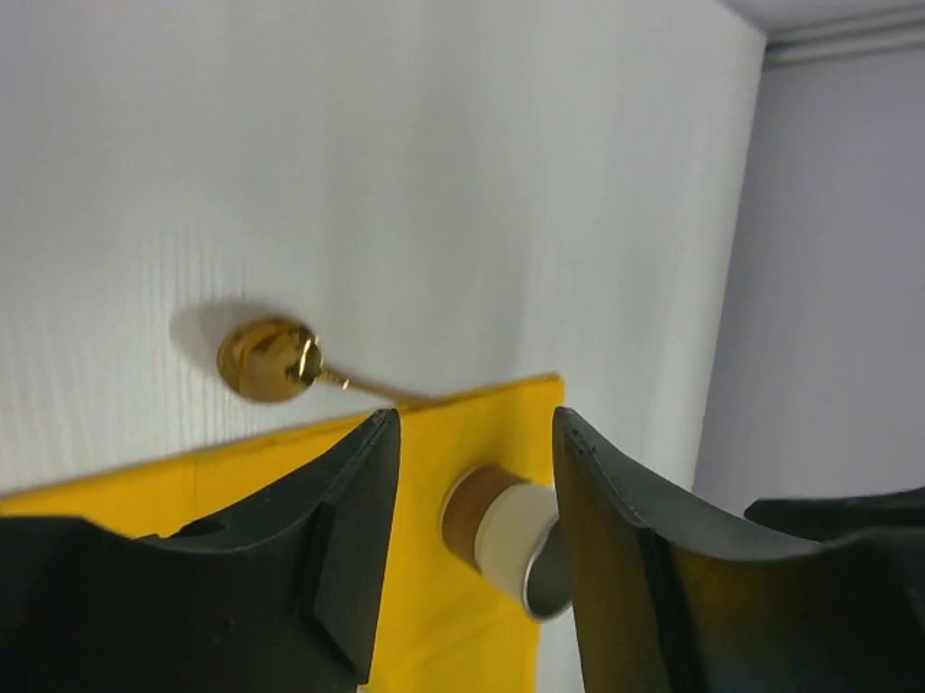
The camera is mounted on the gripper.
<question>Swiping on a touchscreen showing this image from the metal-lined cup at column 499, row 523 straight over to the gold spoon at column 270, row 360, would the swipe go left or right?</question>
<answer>left</answer>
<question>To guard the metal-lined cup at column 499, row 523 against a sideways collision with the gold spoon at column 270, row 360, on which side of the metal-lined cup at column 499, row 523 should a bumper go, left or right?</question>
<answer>left</answer>
